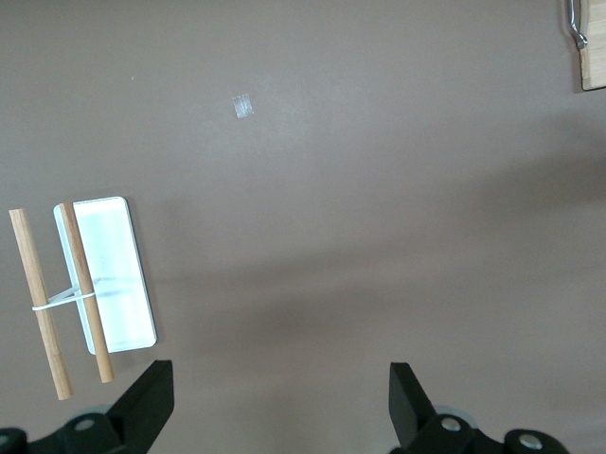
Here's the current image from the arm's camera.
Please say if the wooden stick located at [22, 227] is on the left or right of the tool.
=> left
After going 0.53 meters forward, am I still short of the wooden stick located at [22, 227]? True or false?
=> false
